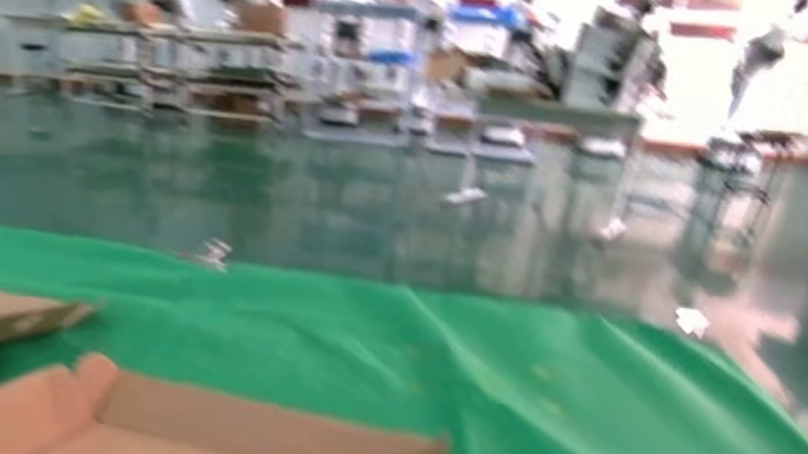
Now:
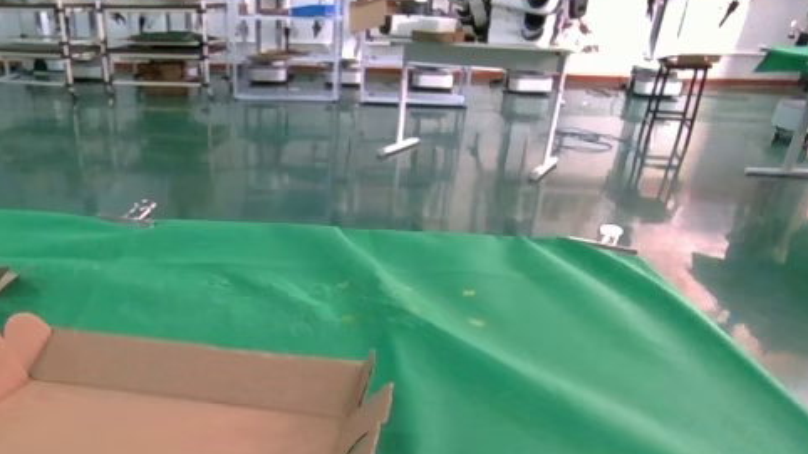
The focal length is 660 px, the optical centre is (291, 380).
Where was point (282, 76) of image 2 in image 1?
[352, 118]
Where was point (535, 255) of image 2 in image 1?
[613, 338]
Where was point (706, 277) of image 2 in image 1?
[775, 361]
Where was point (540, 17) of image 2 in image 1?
[617, 82]
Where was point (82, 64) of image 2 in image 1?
[162, 91]
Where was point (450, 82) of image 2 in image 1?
[518, 137]
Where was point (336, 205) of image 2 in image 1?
[393, 248]
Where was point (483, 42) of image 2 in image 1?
[558, 103]
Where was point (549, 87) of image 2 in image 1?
[621, 152]
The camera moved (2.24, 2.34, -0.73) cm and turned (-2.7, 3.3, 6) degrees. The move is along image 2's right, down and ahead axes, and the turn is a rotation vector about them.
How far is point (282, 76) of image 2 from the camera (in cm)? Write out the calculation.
Same point in image 1: (352, 118)
Lens distortion: small
Without the rotation = (352, 118) rotated by (2.7, -3.3, -6) degrees = (285, 79)
Parallax in x = 285 - 282 = 3 px, too small to triangulate
Depth ≈ 491.6 cm
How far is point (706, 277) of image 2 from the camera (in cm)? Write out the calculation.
Same point in image 1: (775, 361)
Lens distortion: small
Without the rotation = (775, 361) rotated by (2.7, -3.3, -6) degrees = (715, 284)
Parallax in x = 715 - 706 = 9 px, too small to triangulate
Depth ≈ 232.6 cm
